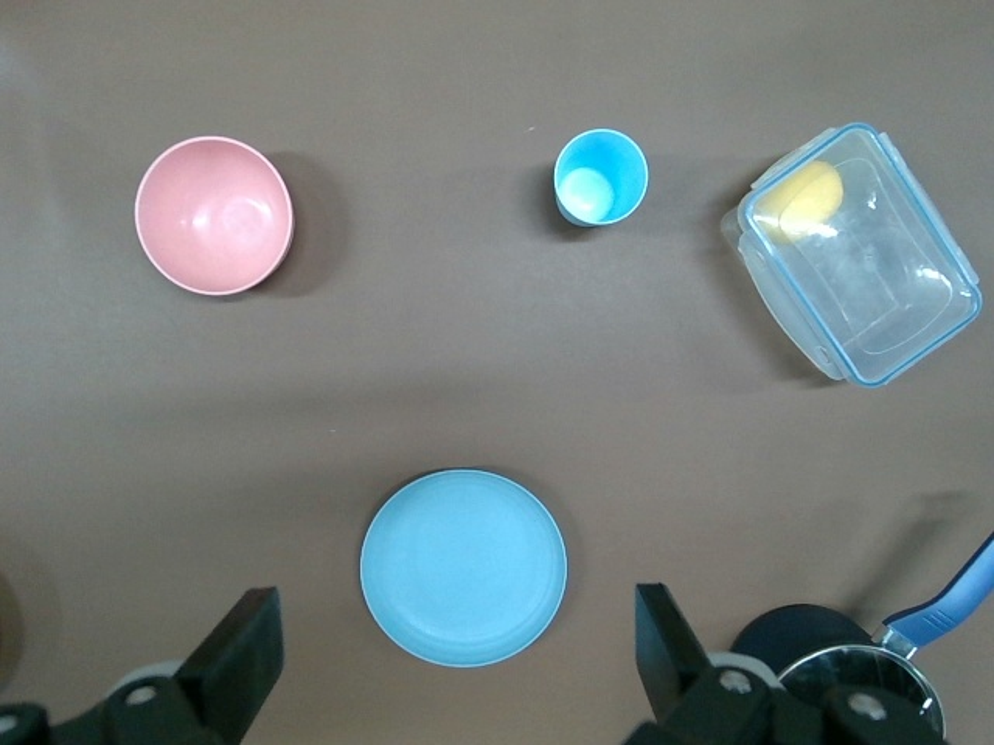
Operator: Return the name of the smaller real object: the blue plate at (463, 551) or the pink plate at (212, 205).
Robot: pink plate
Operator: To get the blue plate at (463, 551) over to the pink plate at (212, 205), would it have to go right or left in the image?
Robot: left
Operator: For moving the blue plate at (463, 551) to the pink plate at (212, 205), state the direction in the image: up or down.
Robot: up
